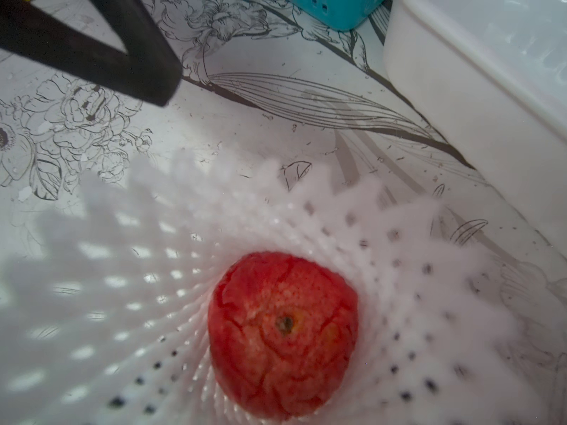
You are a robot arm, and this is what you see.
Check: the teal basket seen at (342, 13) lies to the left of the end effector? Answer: no
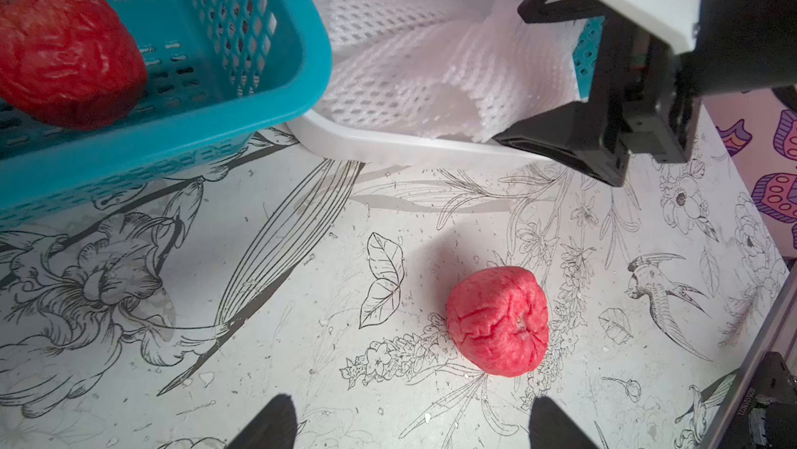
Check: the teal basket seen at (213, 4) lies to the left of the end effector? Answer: yes
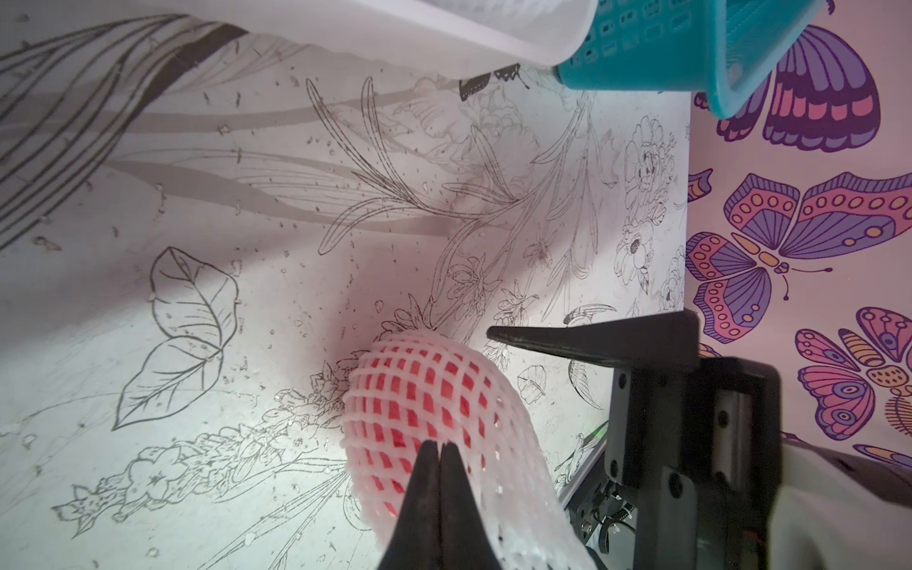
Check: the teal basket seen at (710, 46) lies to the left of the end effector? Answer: no
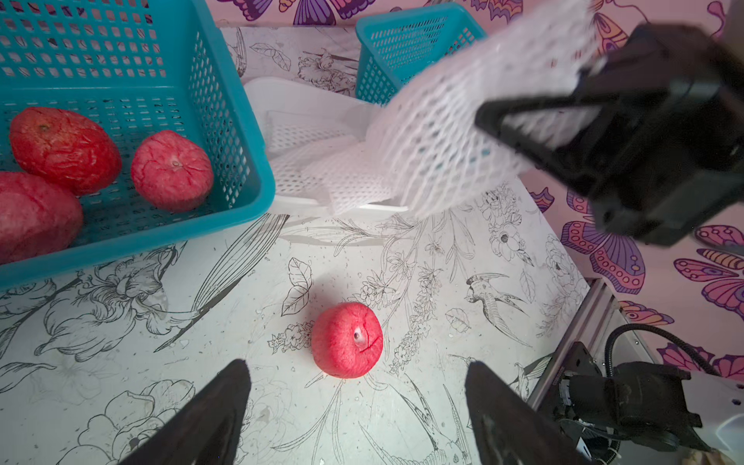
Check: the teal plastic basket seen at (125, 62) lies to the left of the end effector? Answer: yes
